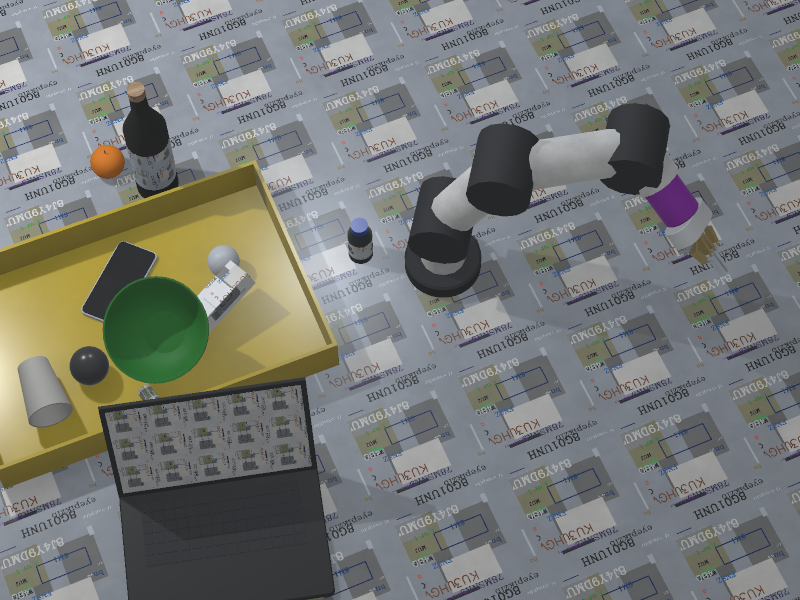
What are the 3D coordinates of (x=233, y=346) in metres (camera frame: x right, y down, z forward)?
(-0.288, 0.080, 3.281)

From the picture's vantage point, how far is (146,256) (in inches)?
132.21

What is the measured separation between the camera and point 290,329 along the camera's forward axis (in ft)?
10.812

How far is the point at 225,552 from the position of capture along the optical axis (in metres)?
3.092

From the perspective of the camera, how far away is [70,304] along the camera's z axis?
3324 mm

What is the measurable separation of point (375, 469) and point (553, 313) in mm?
426

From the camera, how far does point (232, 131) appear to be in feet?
11.464

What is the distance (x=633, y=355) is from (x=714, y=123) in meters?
0.508

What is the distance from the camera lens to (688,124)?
3.490m

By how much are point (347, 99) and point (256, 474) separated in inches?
30.48

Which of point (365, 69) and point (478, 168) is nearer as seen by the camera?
point (478, 168)

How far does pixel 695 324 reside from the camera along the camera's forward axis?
329.4cm

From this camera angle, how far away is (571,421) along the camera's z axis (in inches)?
126.37

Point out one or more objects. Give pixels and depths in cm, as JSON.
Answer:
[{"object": "bowl", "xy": [155, 330], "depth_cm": 322.6}, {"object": "ball", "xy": [89, 365], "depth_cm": 319.7}]

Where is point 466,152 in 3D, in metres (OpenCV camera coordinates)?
(0.122, -0.269, 3.467)

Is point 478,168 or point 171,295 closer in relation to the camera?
point 478,168

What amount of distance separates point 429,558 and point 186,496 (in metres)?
0.415

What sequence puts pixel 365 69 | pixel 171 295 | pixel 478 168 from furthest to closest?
pixel 365 69, pixel 171 295, pixel 478 168
